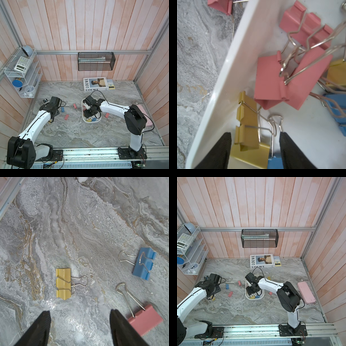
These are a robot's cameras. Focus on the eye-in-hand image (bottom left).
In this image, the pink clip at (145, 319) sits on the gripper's right.
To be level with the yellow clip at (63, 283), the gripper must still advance 8.0 centimeters.
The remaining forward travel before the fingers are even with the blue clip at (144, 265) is 8.9 centimeters.
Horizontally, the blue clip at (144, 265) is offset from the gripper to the right.
